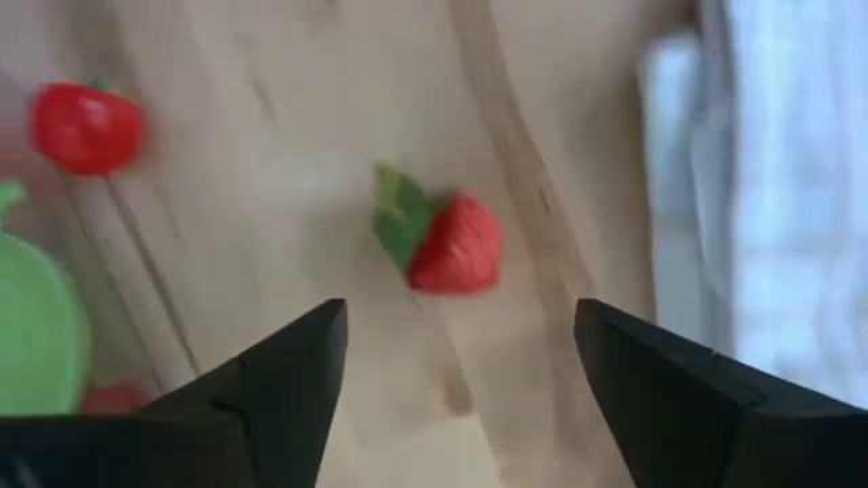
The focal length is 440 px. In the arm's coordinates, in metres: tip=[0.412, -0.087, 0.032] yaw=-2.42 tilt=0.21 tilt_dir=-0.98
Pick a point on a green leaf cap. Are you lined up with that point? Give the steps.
Green leaf cap: at (403, 228)
Where the gripper would land: (466, 296)
Error right in the picture: about -0.018 m
Error up in the picture: about 0.019 m
Picture right, in the arm's axes = (cos(yaw), sin(yaw)) = (cos(-2.42), sin(-2.42)) = (-0.751, -0.661)
Picture up, in the arm's axes = (-sin(yaw), cos(yaw)) = (0.661, -0.751)
Move = error right * picture right + error up * picture up = -0.018 * (-0.751, -0.661) + 0.019 * (0.661, -0.751) = (0.026, -0.002) m
Target = tip + move = (0.412, -0.087) + (0.026, -0.002) = (0.438, -0.089) m
Length of the move = sqrt(0.026^2 + (-0.002)^2) = 0.026 m
Lined up (within 0.02 m)? 0.026 >= 0.02, so no
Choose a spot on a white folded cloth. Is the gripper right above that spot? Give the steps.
White folded cloth: at (773, 176)
Where the gripper would land: (466, 296)
Error right in the picture: about 0.086 m
Error up in the picture: about 0.035 m
Picture right, in the arm's axes = (cos(yaw), sin(yaw)) = (cos(-2.42), sin(-2.42)) = (-0.751, -0.661)
Picture up, in the arm's axes = (-sin(yaw), cos(yaw)) = (0.661, -0.751)
Move = error right * picture right + error up * picture up = 0.086 * (-0.751, -0.661) + 0.035 * (0.661, -0.751) = (-0.041, -0.083) m
Target = tip + move = (0.412, -0.087) + (-0.041, -0.083) = (0.371, -0.170) m
Length of the move = sqrt((-0.041)^2 + (-0.083)^2) = 0.093 m
Lined up (within 0.02 m)? 0.093 >= 0.02, so no
